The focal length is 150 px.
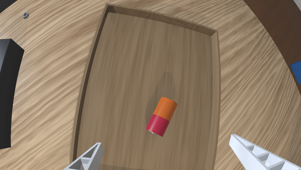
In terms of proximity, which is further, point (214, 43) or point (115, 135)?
point (214, 43)

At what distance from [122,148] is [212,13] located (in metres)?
0.324

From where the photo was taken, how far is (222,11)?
0.306 meters

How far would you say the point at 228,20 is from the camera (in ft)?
0.994

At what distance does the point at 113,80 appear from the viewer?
0.218m

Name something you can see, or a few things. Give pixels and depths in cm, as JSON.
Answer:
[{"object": "nut", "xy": [25, 15], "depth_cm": 21.3}, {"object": "tray", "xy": [135, 84], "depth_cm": 22.3}, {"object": "battery", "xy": [162, 116], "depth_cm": 19.4}]

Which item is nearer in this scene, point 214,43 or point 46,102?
point 46,102

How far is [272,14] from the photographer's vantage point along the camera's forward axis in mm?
1422

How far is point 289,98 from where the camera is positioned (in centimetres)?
30.0

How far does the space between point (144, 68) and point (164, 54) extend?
0.041 m

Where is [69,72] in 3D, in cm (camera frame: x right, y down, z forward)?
(-12.5, -1.9, 21.0)

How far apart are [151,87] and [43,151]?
19.7 centimetres

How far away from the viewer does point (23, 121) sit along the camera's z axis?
177mm

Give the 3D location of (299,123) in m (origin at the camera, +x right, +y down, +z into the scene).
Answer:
(0.457, 0.119, 0.294)

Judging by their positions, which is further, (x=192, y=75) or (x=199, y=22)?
(x=199, y=22)

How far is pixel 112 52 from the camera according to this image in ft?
0.747

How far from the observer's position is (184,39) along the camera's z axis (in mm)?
258

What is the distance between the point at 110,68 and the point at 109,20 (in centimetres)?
8.8
